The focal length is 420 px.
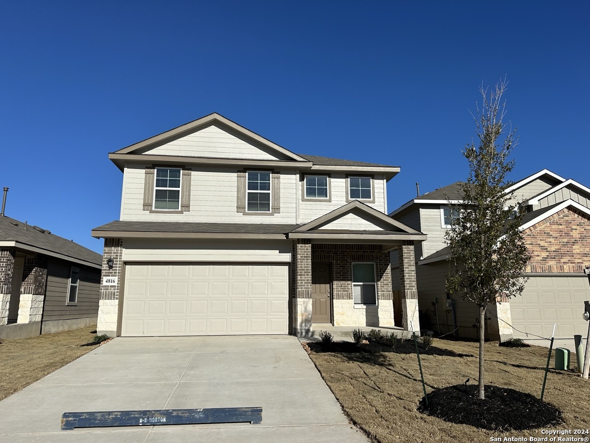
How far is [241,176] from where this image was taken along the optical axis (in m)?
14.9

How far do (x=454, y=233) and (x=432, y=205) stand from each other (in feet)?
40.9

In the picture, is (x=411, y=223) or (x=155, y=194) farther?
(x=411, y=223)

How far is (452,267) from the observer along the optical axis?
1505 cm

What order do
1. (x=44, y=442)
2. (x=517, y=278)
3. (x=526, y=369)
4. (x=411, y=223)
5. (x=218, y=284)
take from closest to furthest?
(x=44, y=442), (x=517, y=278), (x=526, y=369), (x=218, y=284), (x=411, y=223)

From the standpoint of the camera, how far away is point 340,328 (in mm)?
14094

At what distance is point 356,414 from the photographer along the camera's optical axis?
247 inches

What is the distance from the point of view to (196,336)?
1318cm

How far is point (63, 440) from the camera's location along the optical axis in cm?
548

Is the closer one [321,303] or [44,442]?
[44,442]

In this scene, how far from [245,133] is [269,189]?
2.25m

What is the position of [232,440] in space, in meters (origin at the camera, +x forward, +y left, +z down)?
(5.48, 0.82, 2.87)

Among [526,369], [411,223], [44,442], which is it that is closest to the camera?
[44,442]

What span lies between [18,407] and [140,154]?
30.5 ft

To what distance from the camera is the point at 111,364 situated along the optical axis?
377 inches

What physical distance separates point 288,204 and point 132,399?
8969mm

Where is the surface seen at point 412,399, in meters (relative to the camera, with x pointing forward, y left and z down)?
(6.93, -1.95, 2.95)

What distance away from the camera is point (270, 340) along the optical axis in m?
12.5

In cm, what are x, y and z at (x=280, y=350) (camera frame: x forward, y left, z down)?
(1108, 39, 341)

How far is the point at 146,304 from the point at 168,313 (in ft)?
2.47

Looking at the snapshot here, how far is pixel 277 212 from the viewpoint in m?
14.8

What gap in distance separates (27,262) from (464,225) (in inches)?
603

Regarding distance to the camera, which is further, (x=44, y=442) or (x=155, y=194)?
(x=155, y=194)
